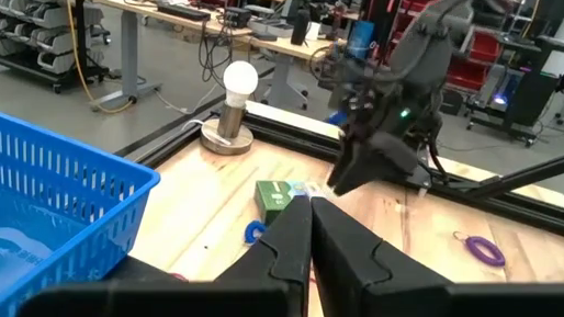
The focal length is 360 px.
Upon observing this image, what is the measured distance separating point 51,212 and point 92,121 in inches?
95.93

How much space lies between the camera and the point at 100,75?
2.922 metres

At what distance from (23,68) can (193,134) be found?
270.6 cm

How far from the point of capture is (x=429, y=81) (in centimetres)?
39.6

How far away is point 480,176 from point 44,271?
0.776 meters

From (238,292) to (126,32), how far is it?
2923mm

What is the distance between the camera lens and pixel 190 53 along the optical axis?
4148mm

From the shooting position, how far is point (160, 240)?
1.393ft

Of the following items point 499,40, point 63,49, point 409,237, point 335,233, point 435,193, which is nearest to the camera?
point 335,233

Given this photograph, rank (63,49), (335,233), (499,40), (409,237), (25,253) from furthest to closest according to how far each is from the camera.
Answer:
(499,40) → (63,49) → (409,237) → (25,253) → (335,233)

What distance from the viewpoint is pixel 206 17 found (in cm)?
200.4

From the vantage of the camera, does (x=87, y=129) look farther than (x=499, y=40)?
No

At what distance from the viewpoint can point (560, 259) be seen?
0.540m

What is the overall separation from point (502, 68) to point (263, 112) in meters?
3.717

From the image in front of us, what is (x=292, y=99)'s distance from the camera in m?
3.206

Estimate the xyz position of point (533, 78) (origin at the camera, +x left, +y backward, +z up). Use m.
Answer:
(-2.402, -3.362, 0.765)

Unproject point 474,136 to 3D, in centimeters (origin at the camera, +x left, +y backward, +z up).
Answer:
(-183.2, -337.2, 21.0)

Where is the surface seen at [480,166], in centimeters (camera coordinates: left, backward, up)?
(-157.7, -282.6, -6.1)

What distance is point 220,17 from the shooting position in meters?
2.085

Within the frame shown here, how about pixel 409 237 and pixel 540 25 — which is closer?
pixel 409 237

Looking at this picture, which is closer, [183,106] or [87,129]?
[87,129]

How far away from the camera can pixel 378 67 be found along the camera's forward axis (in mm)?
422

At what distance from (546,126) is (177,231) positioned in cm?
446.0
